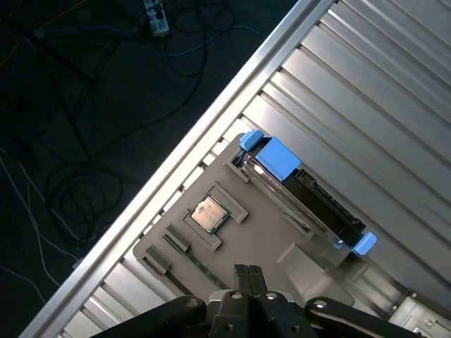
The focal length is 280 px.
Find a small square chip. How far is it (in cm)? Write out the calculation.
Location: (208, 214)
Edges: (198, 203), (220, 224)
Size in pixels = √((220 − 198)² + (224 − 203)²) = 30 px
Physical size ≈ 3.6 cm
Depth = focal length × physical size ÷ size in pixels = 280 × 3.6 ÷ 30 = 33.6 cm
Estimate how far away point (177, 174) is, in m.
0.356
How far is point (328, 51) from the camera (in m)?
0.356
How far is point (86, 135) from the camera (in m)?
1.189
